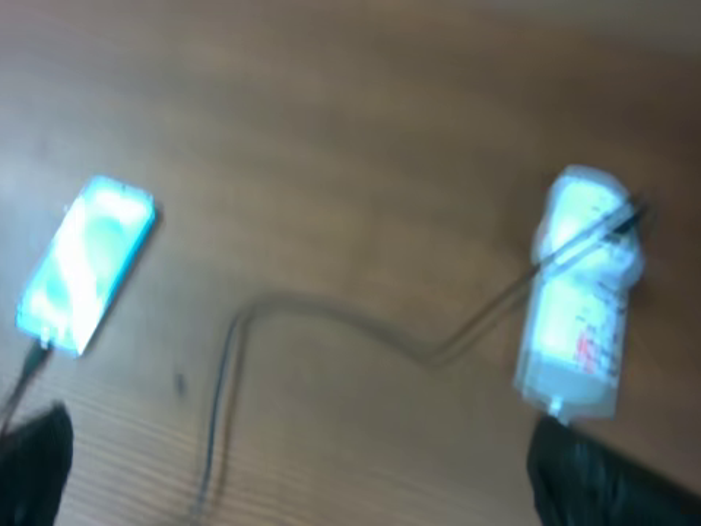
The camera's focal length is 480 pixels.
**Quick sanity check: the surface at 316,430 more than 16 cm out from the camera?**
yep

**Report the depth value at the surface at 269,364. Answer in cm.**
~38.6 cm

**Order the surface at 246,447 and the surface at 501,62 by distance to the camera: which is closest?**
the surface at 246,447

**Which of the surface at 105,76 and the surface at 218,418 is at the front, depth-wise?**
the surface at 218,418

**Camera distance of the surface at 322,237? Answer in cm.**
~43.2 cm

